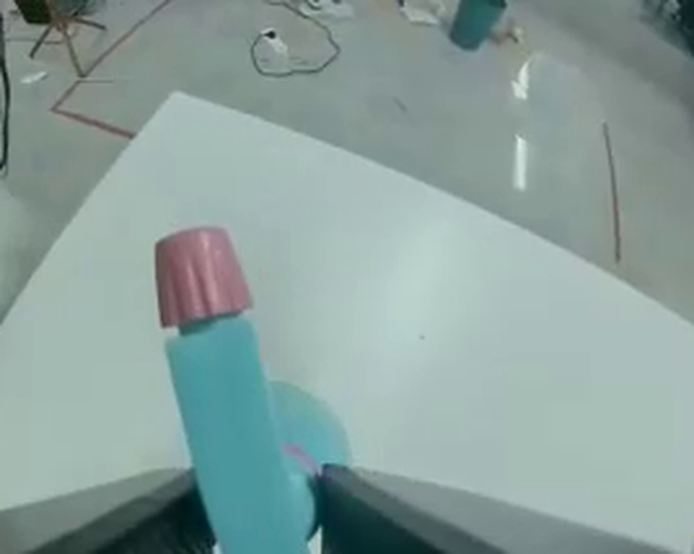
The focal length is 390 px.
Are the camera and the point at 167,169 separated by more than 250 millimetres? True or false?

true

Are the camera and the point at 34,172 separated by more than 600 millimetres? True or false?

true

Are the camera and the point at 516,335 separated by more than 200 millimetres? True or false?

true

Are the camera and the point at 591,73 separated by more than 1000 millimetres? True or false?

true

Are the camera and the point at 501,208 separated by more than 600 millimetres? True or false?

true

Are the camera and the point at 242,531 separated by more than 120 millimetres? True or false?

false

